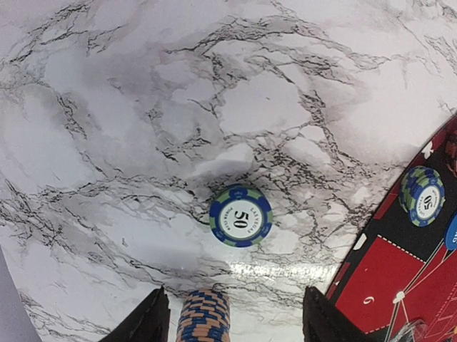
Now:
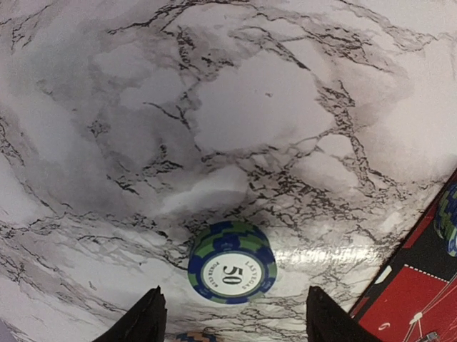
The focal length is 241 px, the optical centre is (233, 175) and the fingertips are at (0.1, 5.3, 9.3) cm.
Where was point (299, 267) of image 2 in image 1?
[290, 226]
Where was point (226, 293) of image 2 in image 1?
[235, 236]
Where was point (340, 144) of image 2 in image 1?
[316, 132]
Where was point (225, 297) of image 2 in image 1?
[234, 240]
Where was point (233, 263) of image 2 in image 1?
[242, 209]
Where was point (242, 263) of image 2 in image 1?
[248, 209]
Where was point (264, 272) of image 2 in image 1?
[264, 218]
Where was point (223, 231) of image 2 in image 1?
[235, 187]
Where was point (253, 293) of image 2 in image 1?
[255, 237]
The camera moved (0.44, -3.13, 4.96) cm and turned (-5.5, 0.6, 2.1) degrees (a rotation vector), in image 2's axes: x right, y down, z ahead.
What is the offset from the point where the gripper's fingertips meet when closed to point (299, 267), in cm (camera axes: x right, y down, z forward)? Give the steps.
In image 1: (290, 226)
Lens distortion: small
Without the rotation = (290, 226) rotated by (5.5, -0.6, -2.1) degrees = (288, 200)
Shift in y = 200 - 267 = -67 px
Pixels from centre = 200 - 175 = 25 px
Depth = (focal length × move down - pixels from centre × move ahead) / shift = (241 × (-3.13) - 25 × 4.96) / (-67) = (-754.33 - 124) / (-67) = -878.33 / (-67) = 13.1 cm
Right of the camera ≈ 3.9 cm
Down from the camera ≈ 5.4 cm
Offset = (right, down, depth) - fingertips = (3.9, 5.4, 13.1) - (0.1, 5.3, 9.3) = (3.8, 0.1, 3.8) cm
If I closed now, would that point be between the fingertips? no
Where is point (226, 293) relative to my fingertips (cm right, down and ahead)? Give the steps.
In image 1: (235, 236)
Lens distortion: too large to triangulate
Depth by eye ≈ 10.4 cm
Right of the camera ≈ -0.3 cm
Down from the camera ≈ 5.5 cm
Offset = (right, down, depth) - fingertips = (-0.3, 5.5, 10.4) - (0.1, 5.3, 9.3) = (-0.4, 0.2, 1.1) cm
If I closed now, would that point be between the fingertips? maybe
